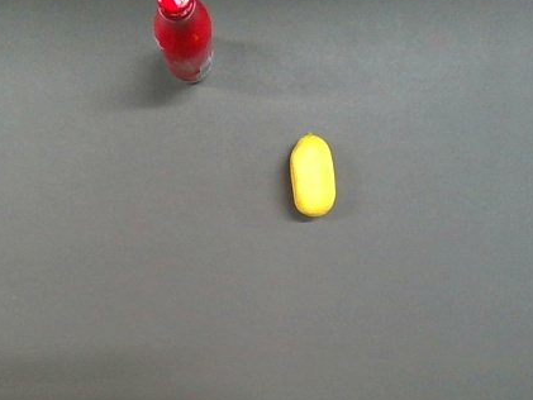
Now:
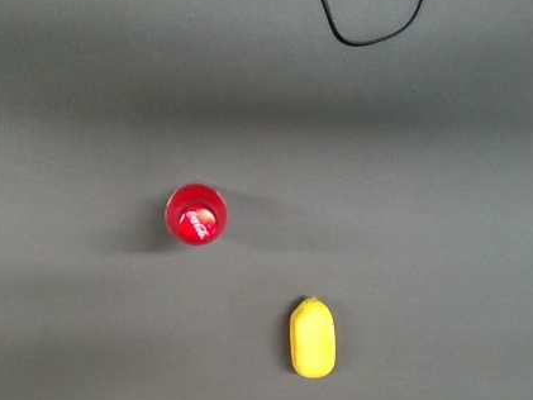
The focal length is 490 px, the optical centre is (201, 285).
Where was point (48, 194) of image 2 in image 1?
[53, 57]
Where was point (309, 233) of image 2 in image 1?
[301, 74]
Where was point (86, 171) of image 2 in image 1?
[86, 32]
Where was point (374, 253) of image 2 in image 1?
[367, 90]
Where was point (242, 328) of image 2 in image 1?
[244, 176]
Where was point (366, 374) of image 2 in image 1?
[371, 215]
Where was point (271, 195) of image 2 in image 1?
[261, 40]
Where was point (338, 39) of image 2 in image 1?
out of view
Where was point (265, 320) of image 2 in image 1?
[266, 166]
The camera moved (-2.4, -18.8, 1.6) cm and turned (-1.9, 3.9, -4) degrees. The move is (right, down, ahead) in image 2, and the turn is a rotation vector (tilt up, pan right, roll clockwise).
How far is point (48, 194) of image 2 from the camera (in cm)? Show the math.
Same point in image 1: (53, 57)
Lens distortion: small
With the camera's turn undone = (53, 57) rotated by (1.9, -3.9, 4) degrees = (31, 20)
Shift in y = 20 - 194 = -174 px
Pixels from centre = 20 - 285 = -265 px
Depth = (focal length * move down - pixels from centre * move ahead) / shift = (490 * (-18.8) - (-265) * 1.6) / (-174) = (-9212 - (-424)) / (-174) = -8788 / (-174) = 50.5 cm
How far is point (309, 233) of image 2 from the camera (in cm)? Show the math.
Same point in image 1: (301, 74)
Lens distortion: small
With the camera's turn undone = (301, 74) rotated by (1.9, -3.9, 4) degrees = (283, 64)
Shift in y = 64 - 233 = -169 px
Pixels from centre = 64 - 285 = -221 px
Depth = (focal length * move down - pixels from centre * move ahead) / shift = (490 * (-18.8) - (-221) * 1.6) / (-169) = (-9212 - (-353.6)) / (-169) = -8858.4 / (-169) = 52.4 cm
